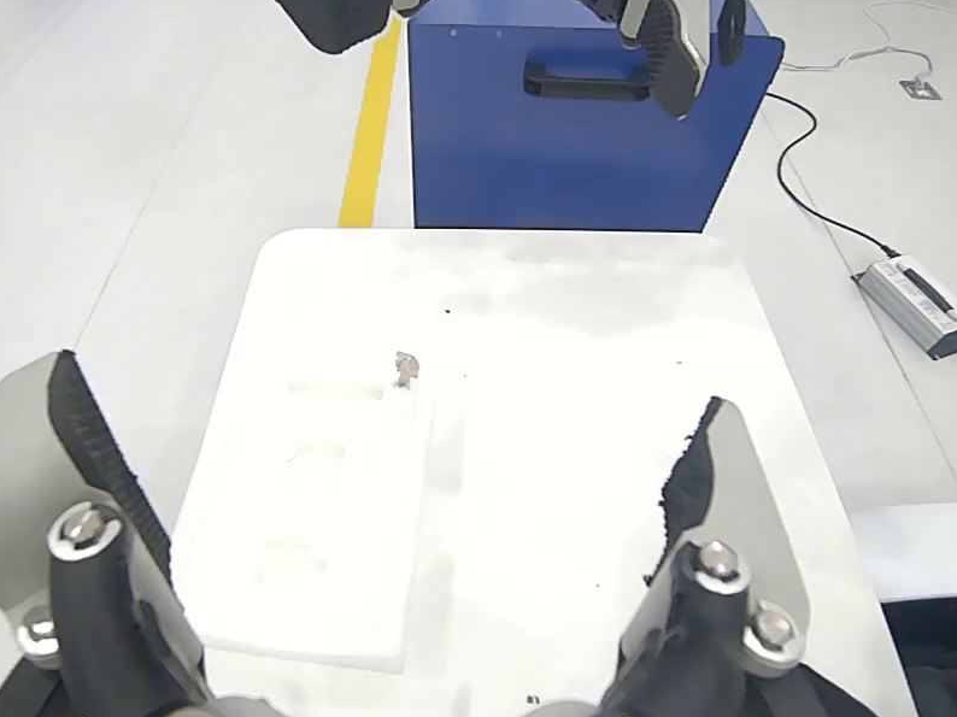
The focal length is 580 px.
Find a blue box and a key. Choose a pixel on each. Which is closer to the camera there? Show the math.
Blue box: at (582, 124), depth ≈ 68.8 cm
Key: at (403, 364), depth ≈ 57.0 cm
Depths: 57.0 < 68.8
Closer: key
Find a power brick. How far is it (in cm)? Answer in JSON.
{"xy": [919, 304], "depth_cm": 133.1}
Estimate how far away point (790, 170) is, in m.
1.75
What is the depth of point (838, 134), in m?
1.86
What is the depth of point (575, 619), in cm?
46.1
